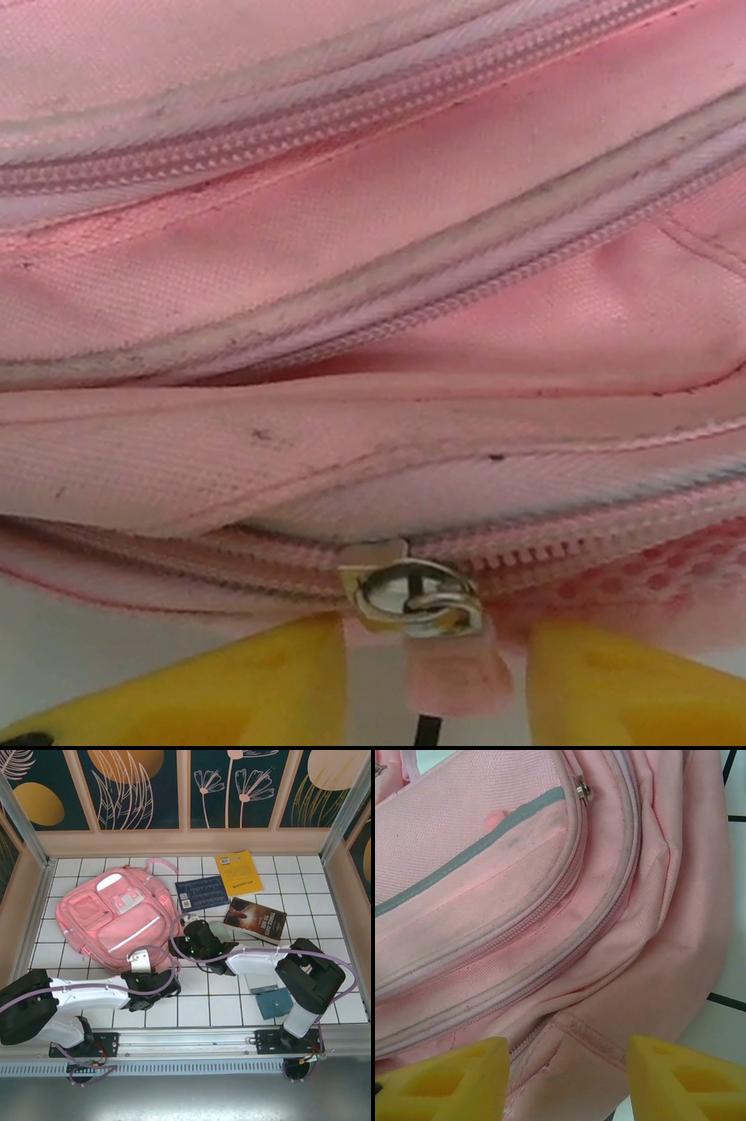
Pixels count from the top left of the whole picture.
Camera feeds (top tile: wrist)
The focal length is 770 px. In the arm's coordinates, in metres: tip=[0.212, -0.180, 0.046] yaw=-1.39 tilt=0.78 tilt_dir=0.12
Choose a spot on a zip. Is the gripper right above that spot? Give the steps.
Zip: pixel (682, 522)
Spot straight below the gripper: (436, 653)
Gap right in the picture ≈ 0.027 m
Gap up in the picture ≈ 0.015 m
Picture right, in the arm's axes = (cos(yaw), sin(yaw)) = (cos(-1.39), sin(-1.39)) = (0.180, -0.984)
Picture up, in the arm's axes = (-sin(yaw), cos(yaw)) = (0.984, 0.180)
Move = gap right × picture right + gap up × picture up = 0.027 × (0.180, -0.984) + 0.015 × (0.984, 0.180) = (0.020, -0.024) m
Goal = tip + move = (0.212, -0.180) + (0.020, -0.024) = (0.232, -0.204) m
Length of the move = √(0.020² + (-0.024)²) = 0.031 m
Lined up (within 0.02 m)? 0.031 ≥ 0.02, so no
